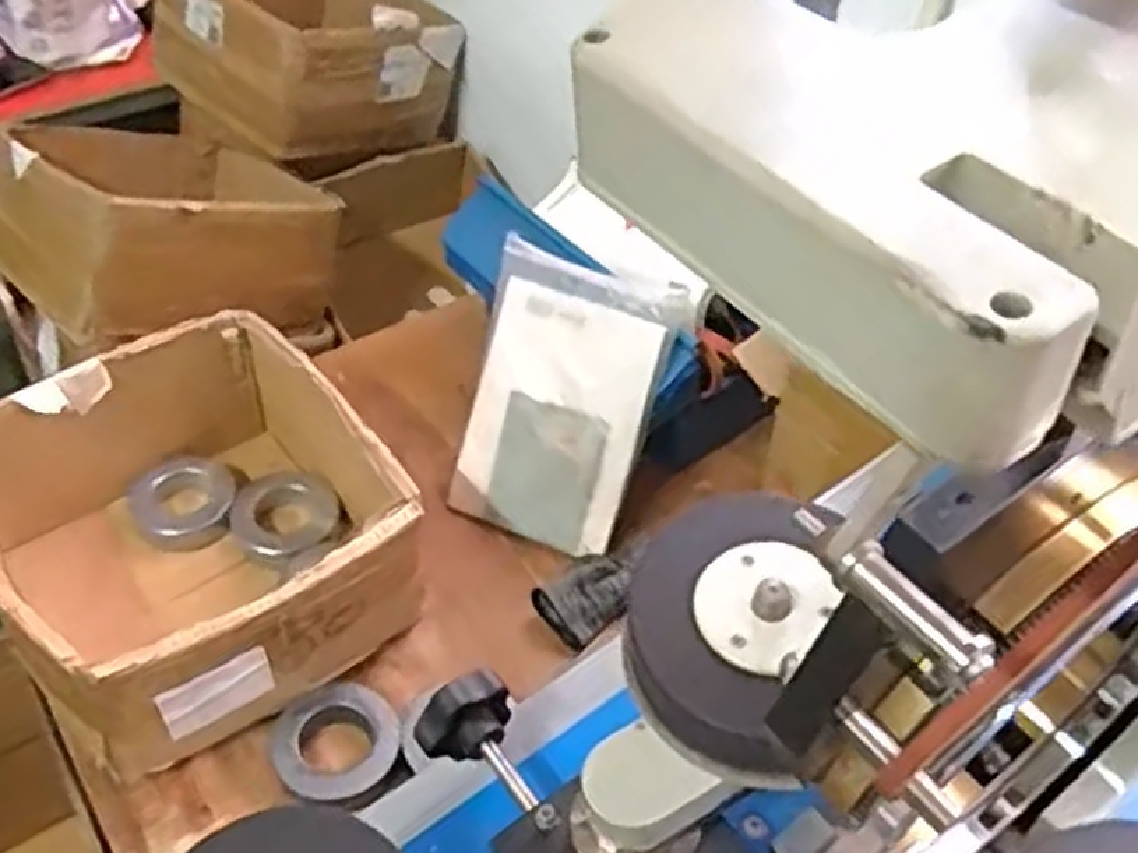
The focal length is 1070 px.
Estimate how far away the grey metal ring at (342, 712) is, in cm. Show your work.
Opposite edges: (268, 744), (401, 744)
Actual size: about 11.3 cm
Apparent size = 401 - 268 = 133 px
Distance = focal length * actual size / apparent size = 1070 * 11.3 / 133 = 90.9 cm
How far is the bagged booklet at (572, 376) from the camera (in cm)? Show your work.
Opposite edges: (601, 272), (517, 535)
Actual size: about 27.5 cm
Apparent size = sqrt((601 - 517)^2 + (535 - 272)^2) = 276 px
Distance = focal length * actual size / apparent size = 1070 * 27.5 / 276 = 106.6 cm
